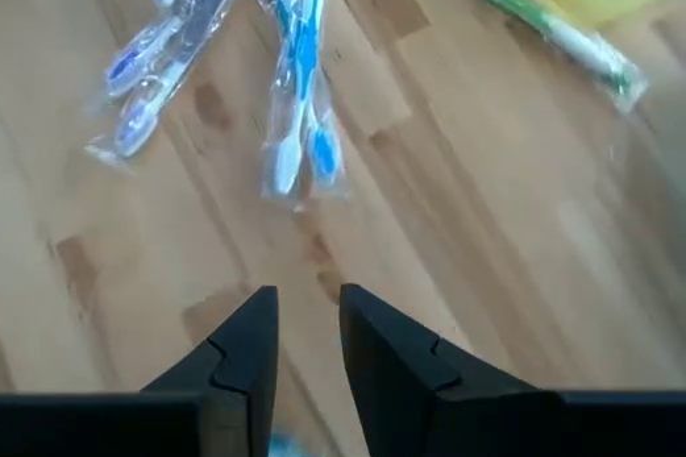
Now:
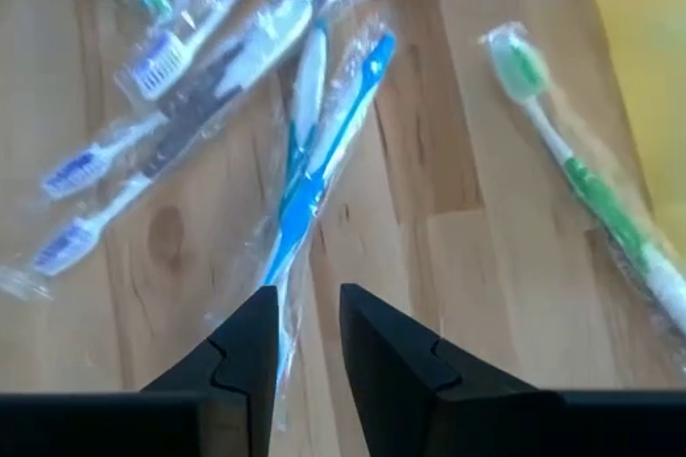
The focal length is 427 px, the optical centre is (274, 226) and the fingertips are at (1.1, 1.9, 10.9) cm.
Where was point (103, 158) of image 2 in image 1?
[143, 56]
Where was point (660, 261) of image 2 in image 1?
[556, 20]
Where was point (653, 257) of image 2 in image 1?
[550, 18]
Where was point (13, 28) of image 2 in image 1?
out of view
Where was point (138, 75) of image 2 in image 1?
out of view
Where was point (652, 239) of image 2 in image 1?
[547, 6]
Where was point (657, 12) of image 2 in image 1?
out of view
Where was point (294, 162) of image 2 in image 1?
[287, 19]
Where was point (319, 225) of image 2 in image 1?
[321, 63]
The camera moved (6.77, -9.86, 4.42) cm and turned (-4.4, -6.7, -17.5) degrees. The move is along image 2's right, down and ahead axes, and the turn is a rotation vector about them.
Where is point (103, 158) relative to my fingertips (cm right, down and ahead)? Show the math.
Same point in image 1: (143, 56)
Lens distortion: small
Corrected for the turn = (143, 56) rotated by (4.4, 6.7, 17.5) degrees = (254, -4)
Shift in y = -4 − 158 = -162 px
Pixels from centre = -4 − 226 = -230 px
Depth = (focal length × move down − pixels from centre × move ahead) ÷ shift = (427 × (-9.86) − (-230) × 4.42) ÷ (-162) = (-4210.22 − (-1016.6)) ÷ (-162) = -3193.62 ÷ (-162) = 19.7 cm
Right of the camera = (x − centre x) × depth ÷ focal length = (103 − 274) × 19.7 ÷ 427 = -7.9 cm
Down from the camera = (y − centre y) × depth ÷ focal length = (158 − 226) × 19.7 ÷ 427 = -3.1 cm
From the fingertips = (right, down, depth) − fingertips = (-7.9, -3.1, 19.7) − (1.1, 1.9, 10.9) = (-9.0, -5.0, 8.8) cm
Between the fingers? no
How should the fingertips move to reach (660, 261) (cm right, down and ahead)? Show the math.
Same point in image 1: (556, 20)
Lens distortion: small
Corrected for the turn = (556, 20) rotated by (4.4, 6.7, 17.5) degrees = (709, 72)
Shift in y = 72 − 261 = -189 px
Pixels from centre = 72 − 226 = -154 px
Depth = (focal length × move down − pixels from centre × move ahead) ÷ shift = (427 × (-9.86) − (-154) × 4.42) ÷ (-189) = (-4210.22 − (-680.68)) ÷ (-189) = -3529.54 ÷ (-189) = 18.7 cm
Right of the camera ≈ 17.1 cm
Down from the camera ≈ 1.6 cm
From the fingertips = (right, down, depth) − fingertips = (17.1, 1.6, 18.7) − (1.1, 1.9, 10.9) = (16.0, -0.3, 7.8) cm
Between the fingers? no
